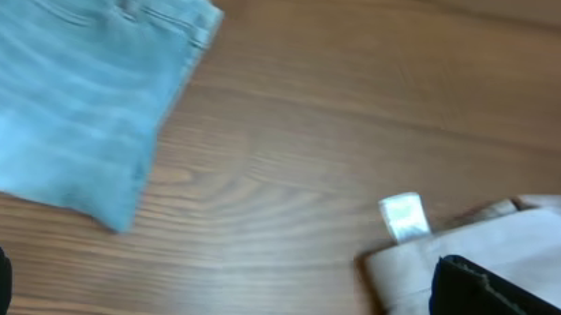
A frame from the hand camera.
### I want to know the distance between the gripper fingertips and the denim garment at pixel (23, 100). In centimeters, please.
32.9

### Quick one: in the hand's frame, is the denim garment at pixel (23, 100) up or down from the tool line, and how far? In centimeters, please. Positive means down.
8.2

